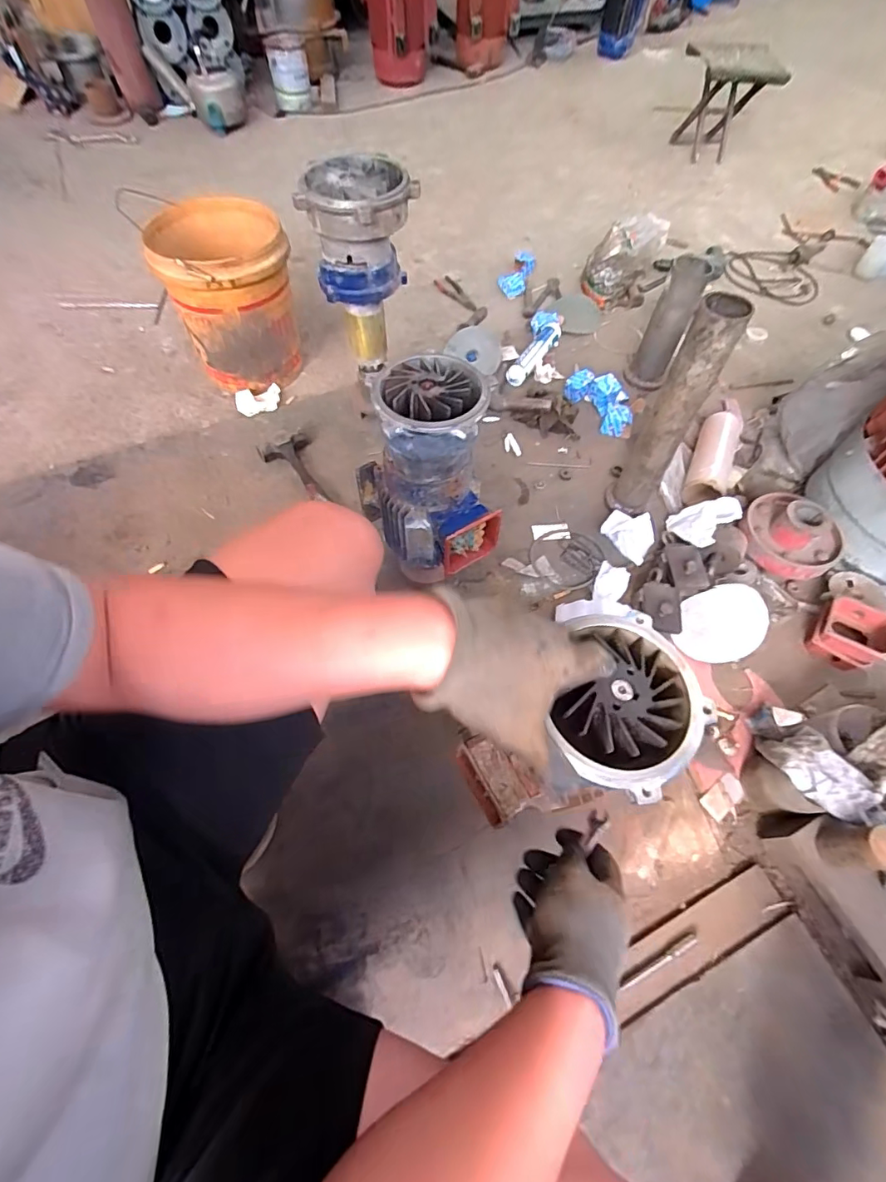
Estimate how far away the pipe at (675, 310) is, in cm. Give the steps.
Endpoints: (713, 247), (635, 388)
Real span ≈ 39.9 cm
Span in the image = √((713 − 635)² + (388 − 247)²) = 161 px
Focal length ≈ 490 px
Distance from the camera = focal length × real span / span in the image = 490 × 39.9 / 161 = 121.4 cm
